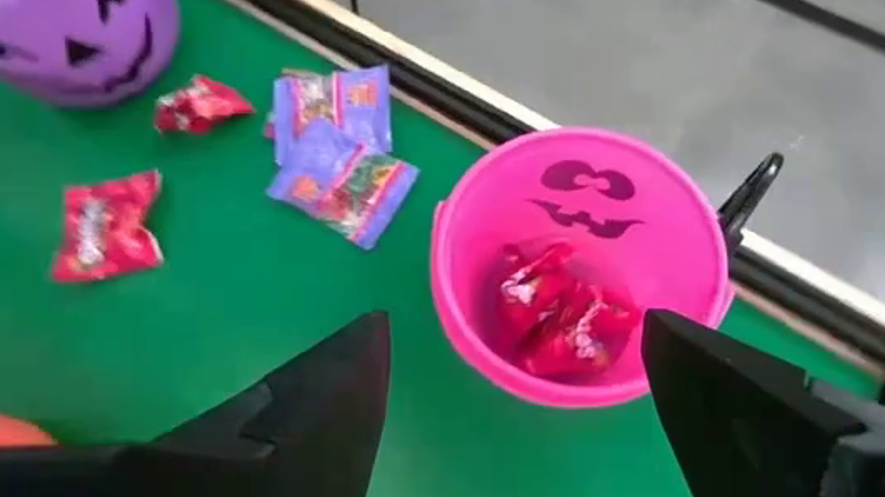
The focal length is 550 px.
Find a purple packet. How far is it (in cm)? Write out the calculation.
Position in the image: (340, 180)
Opposite edges: (291, 153), (395, 211)
Span in the image = √((395 - 291)² + (211 - 153)²) = 119 px
Physical span ≈ 9.6 cm
Depth = focal length × physical span / span in the image = 550 × 9.6 / 119 = 44.4 cm
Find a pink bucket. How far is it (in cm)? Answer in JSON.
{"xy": [577, 185], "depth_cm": 34.5}
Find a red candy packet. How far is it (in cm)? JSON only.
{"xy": [110, 247], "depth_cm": 40.0}
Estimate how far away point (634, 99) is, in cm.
147.4
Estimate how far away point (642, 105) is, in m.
1.463
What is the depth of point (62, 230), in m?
0.420
